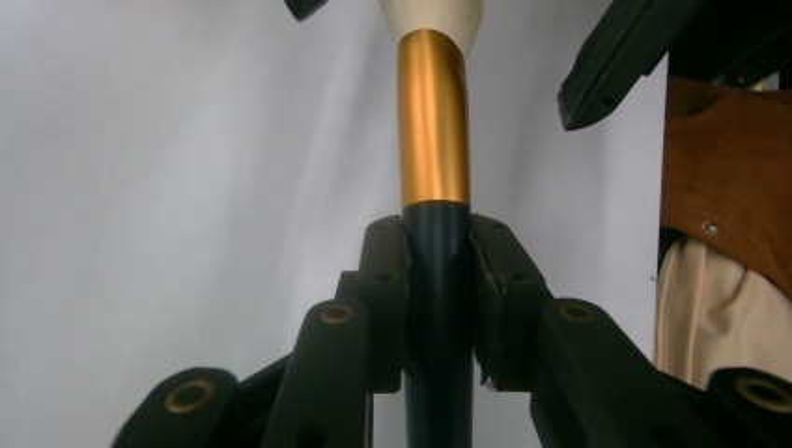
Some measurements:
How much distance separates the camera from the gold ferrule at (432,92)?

The camera is 88 millimetres from the gold ferrule at (432,92).

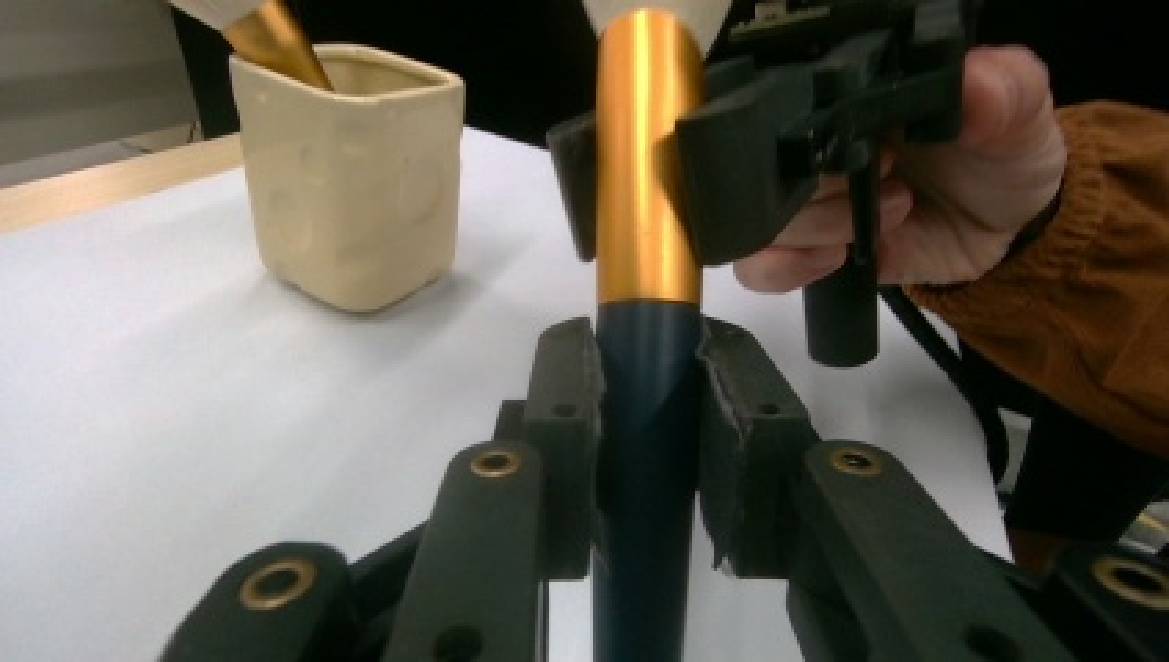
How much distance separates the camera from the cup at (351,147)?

The camera is 247 millimetres from the cup at (351,147).

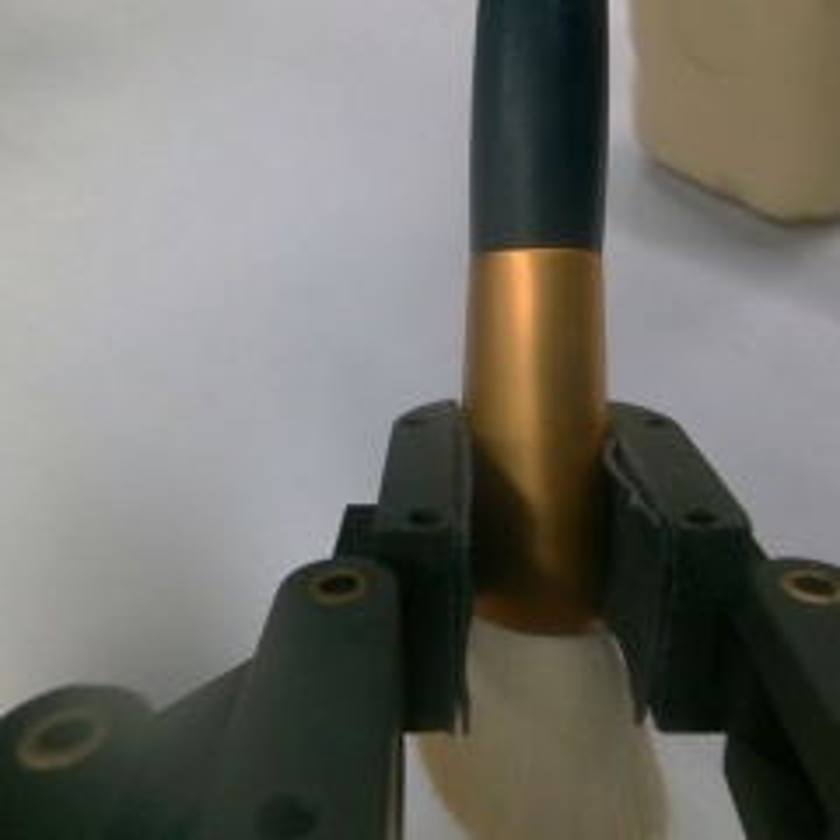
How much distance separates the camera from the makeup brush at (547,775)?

The camera is 78 millimetres from the makeup brush at (547,775).

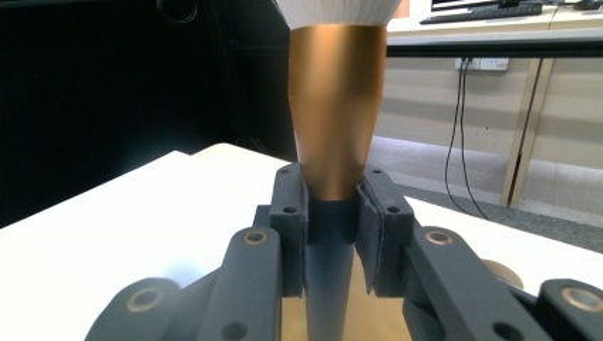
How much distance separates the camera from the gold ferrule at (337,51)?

The camera is 74 millimetres from the gold ferrule at (337,51).

